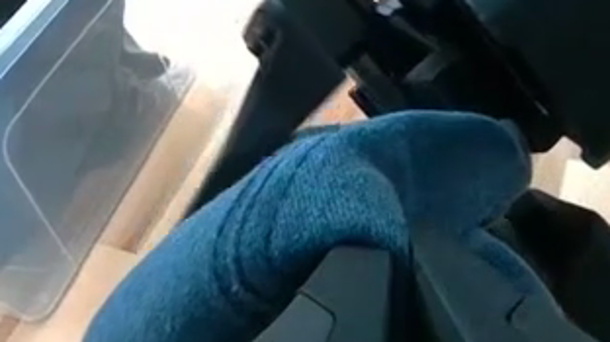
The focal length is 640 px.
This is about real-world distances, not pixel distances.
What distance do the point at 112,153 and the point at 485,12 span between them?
0.309 meters

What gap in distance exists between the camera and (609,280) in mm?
171

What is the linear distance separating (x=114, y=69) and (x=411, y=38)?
9.88 inches

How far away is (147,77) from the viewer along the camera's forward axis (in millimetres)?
416

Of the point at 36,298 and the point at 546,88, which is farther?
the point at 36,298

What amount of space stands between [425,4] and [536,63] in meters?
0.049

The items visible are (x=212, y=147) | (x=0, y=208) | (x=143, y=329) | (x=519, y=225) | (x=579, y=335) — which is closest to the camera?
(x=579, y=335)

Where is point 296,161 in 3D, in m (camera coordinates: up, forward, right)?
(0.002, 0.103, -0.001)

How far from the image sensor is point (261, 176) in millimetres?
106

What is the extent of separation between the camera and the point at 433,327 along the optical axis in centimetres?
7.9

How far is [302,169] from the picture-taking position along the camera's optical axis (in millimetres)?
101

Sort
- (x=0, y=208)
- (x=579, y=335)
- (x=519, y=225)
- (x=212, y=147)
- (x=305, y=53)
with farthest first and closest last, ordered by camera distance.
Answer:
(x=212, y=147), (x=0, y=208), (x=519, y=225), (x=305, y=53), (x=579, y=335)

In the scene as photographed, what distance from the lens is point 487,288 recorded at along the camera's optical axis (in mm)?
76

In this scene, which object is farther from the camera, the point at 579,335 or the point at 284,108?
the point at 284,108

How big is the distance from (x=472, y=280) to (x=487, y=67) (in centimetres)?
9.9

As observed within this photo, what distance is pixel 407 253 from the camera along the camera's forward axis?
9.0cm

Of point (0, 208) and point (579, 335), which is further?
point (0, 208)

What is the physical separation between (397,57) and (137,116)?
0.273 meters

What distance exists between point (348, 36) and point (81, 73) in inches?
8.89

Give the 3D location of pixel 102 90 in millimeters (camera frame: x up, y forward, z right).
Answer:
(47, 373, -117)

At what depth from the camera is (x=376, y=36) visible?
0.568 ft

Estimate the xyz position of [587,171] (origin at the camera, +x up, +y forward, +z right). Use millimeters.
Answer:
(0, 358, 164)

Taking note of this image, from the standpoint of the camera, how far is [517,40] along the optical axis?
125mm
